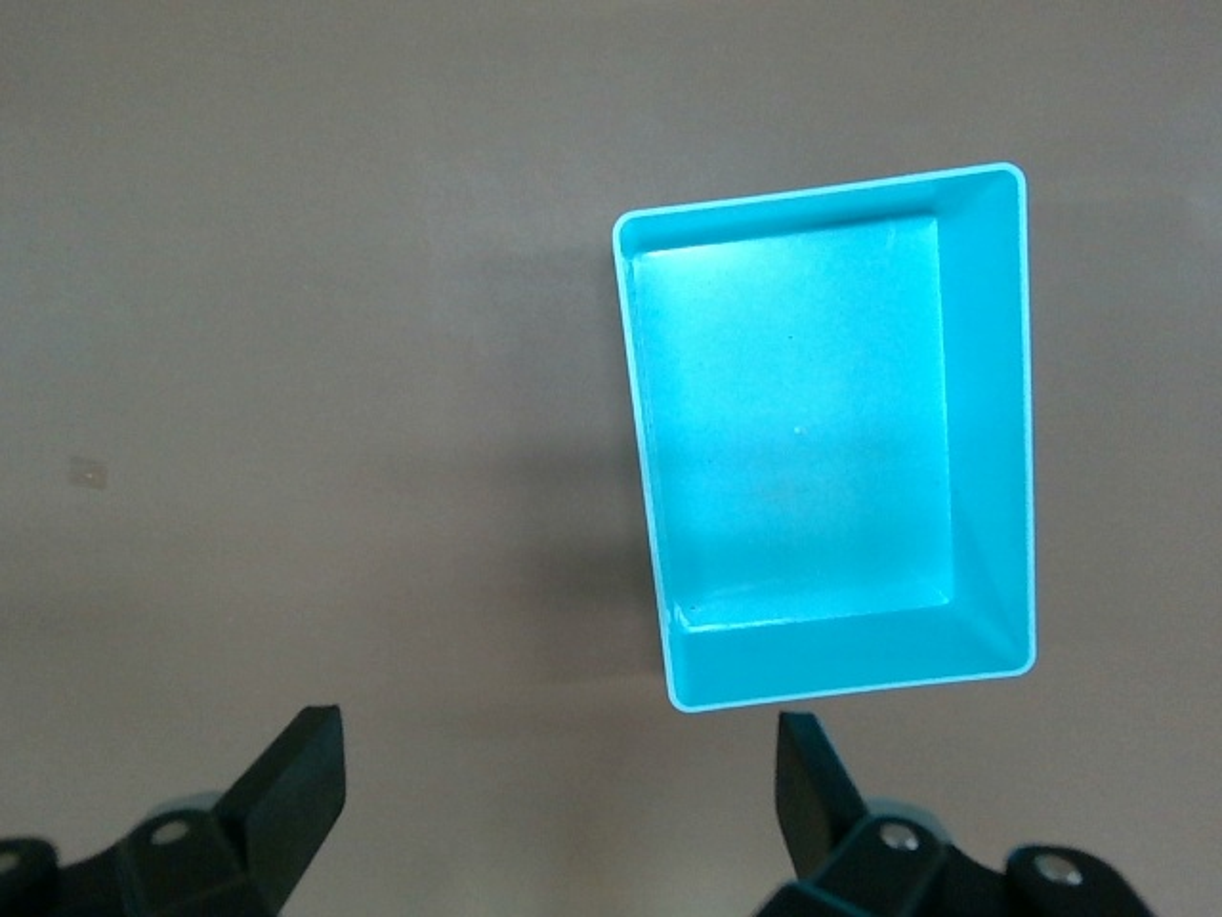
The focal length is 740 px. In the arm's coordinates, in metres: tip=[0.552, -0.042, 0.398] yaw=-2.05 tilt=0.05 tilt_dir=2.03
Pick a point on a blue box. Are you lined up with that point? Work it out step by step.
Blue box: pixel (829, 342)
Where the gripper would land: (610, 460)
Error right in the image ≈ 0.161 m
Error up in the image ≈ 0.086 m
Image right, in the arm's axes = (cos(yaw), sin(yaw)) = (cos(-2.05), sin(-2.05)) = (-0.461, -0.887)
Image up, in the arm's axes = (-sin(yaw), cos(yaw)) = (0.887, -0.461)
Move = error right · image right + error up · image up = 0.161 · (-0.461, -0.887) + 0.086 · (0.887, -0.461) = (0.002, -0.182) m
New position = tip + move = (0.552, -0.042) + (0.002, -0.182) = (0.554, -0.224) m
Length of the move = √(0.002² + (-0.182)²) = 0.182 m
Lined up (within 0.02 m)? 0.182 ≥ 0.02, so no
